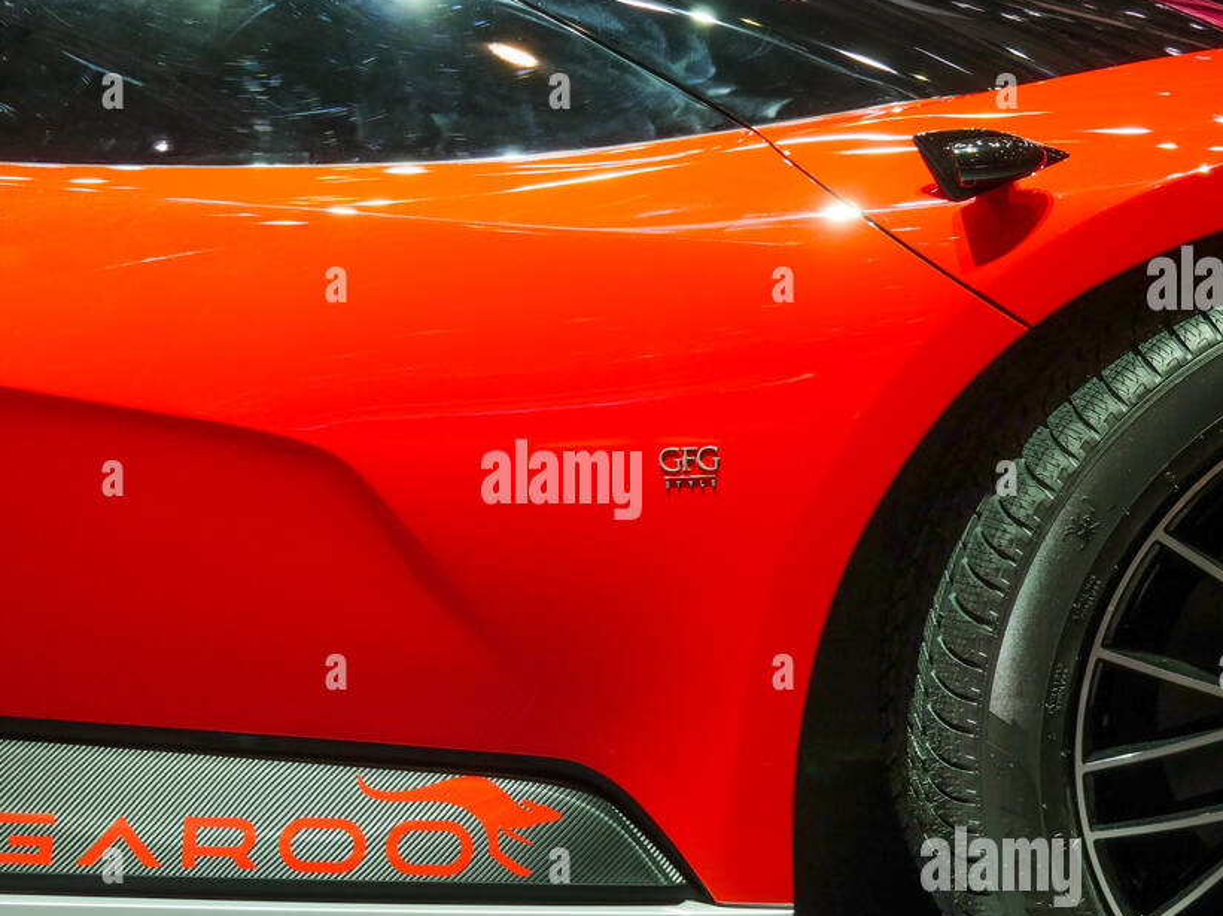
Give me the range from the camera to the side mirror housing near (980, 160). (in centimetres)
189.7 centimetres.

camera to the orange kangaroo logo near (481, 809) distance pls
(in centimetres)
196.8 centimetres.

